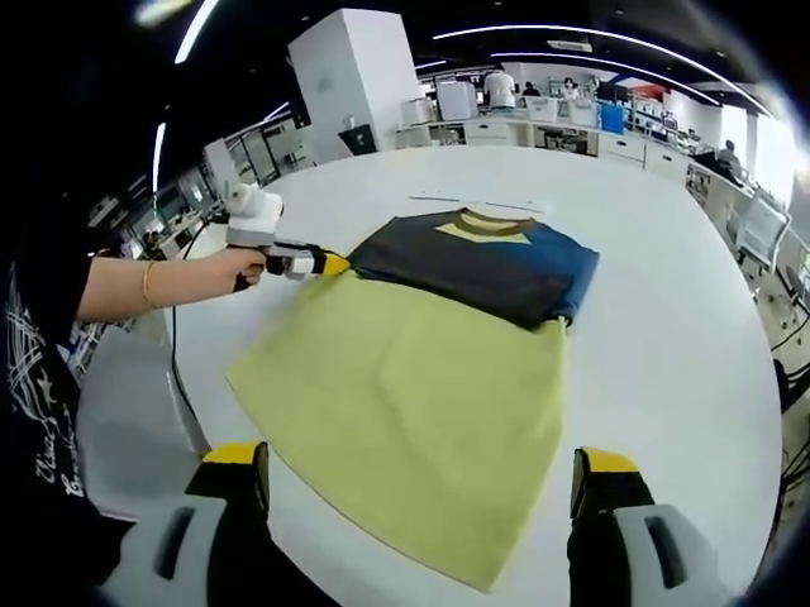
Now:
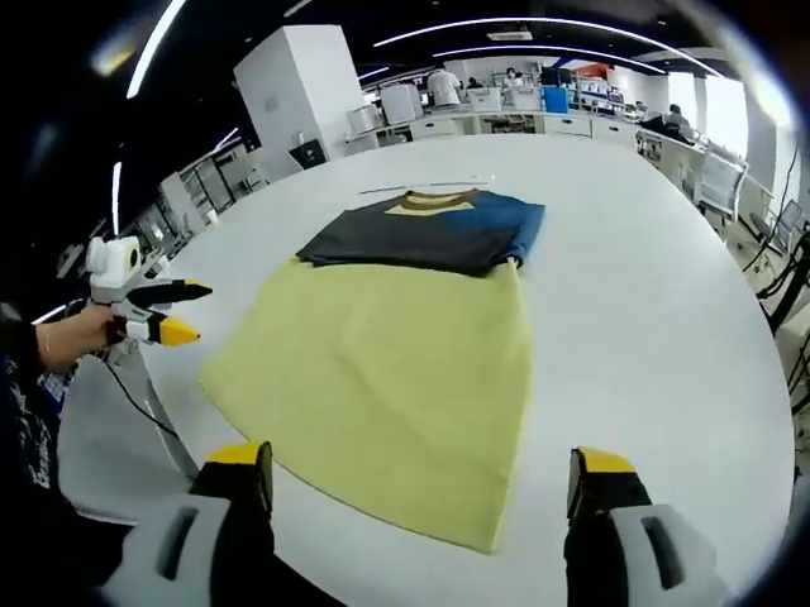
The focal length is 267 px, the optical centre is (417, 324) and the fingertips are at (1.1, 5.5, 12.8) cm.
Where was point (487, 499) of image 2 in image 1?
[494, 545]
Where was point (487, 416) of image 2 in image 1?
[511, 473]
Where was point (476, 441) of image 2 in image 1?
[496, 495]
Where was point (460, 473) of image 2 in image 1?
[475, 520]
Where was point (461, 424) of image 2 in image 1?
[486, 476]
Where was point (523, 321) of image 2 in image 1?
[561, 386]
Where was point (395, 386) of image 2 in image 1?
[428, 428]
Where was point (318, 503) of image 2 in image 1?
[333, 520]
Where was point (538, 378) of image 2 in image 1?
[565, 442]
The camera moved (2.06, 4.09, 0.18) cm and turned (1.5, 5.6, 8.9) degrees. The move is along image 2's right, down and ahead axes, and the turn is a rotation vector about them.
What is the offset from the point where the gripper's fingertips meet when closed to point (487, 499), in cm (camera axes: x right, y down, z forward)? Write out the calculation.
Same point in image 1: (494, 545)
Lens distortion: too large to triangulate
Depth: about 12.3 cm
Right of the camera: about 3.9 cm
Down from the camera: about 9.8 cm
Offset = (right, down, depth) - fingertips = (3.9, 9.8, 12.3) - (1.1, 5.5, 12.8) = (2.8, 4.3, -0.5) cm
Is that point where the fingertips would close? no
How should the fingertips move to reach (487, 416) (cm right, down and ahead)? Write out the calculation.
Same point in image 1: (511, 473)
Lens distortion: too large to triangulate
Depth: about 15.8 cm
Right of the camera: about 4.5 cm
Down from the camera: about 5.9 cm
Offset = (right, down, depth) - fingertips = (4.5, 5.9, 15.8) - (1.1, 5.5, 12.8) = (3.4, 0.4, 3.0) cm
Is that point where the fingertips would close? no
